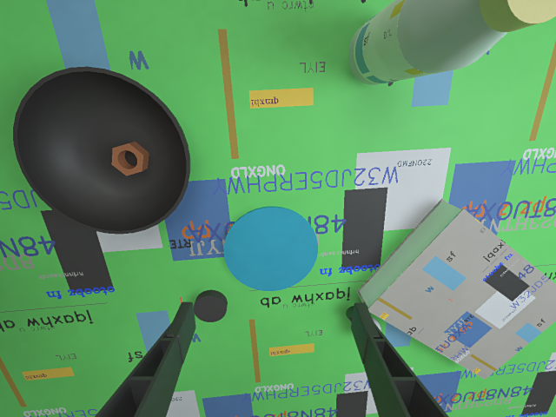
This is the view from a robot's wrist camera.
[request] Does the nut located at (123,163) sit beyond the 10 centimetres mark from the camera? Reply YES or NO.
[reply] YES
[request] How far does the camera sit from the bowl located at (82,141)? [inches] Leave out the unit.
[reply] 9.6
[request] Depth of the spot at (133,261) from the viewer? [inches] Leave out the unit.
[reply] 11.6
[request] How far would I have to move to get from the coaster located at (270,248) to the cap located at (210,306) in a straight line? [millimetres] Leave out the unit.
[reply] 96
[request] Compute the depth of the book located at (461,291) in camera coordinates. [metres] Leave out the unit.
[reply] 0.299
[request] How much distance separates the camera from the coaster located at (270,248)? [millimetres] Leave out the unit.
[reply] 296
